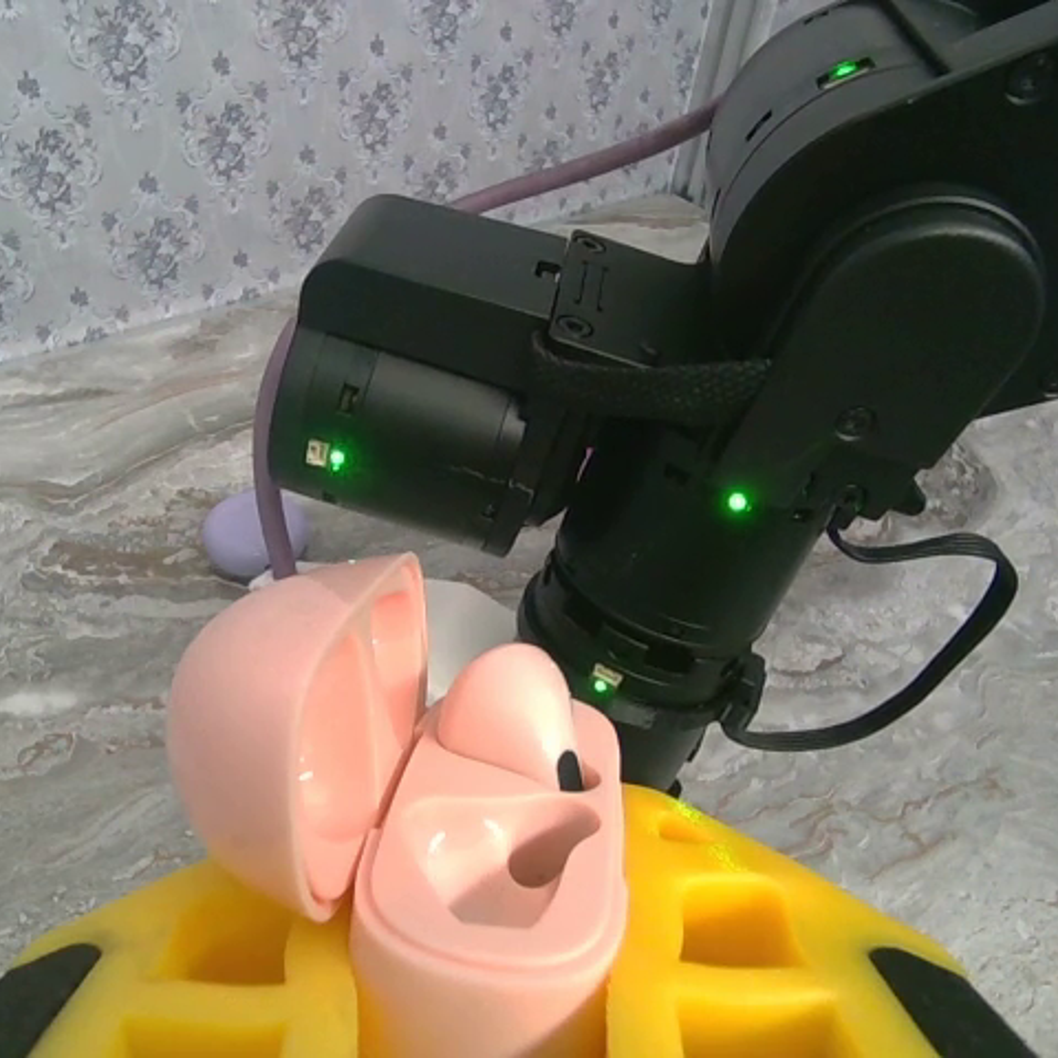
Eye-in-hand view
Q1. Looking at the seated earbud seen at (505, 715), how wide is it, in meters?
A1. 0.012m.

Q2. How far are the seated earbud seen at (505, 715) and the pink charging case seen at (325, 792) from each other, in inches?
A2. 0.8in.

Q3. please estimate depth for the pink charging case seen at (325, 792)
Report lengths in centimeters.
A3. 6.9cm.

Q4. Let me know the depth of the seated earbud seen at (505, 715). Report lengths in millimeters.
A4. 80mm.

